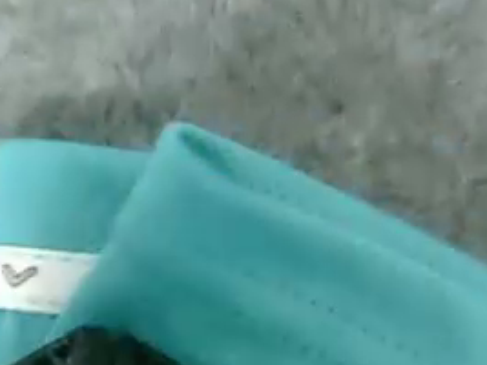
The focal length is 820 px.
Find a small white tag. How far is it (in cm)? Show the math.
Pixel: (4, 278)
Edges: (22, 311), (28, 249)
Size in the image = sqrt((28 - 22)^2 + (311 - 249)^2) = 62 px
Actual size ≈ 1.0 cm
Depth = focal length * actual size / size in the image = 820 * 1.0 / 62 = 13.2 cm
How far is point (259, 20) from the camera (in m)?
0.16
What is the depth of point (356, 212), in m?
0.14
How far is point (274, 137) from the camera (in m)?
0.16
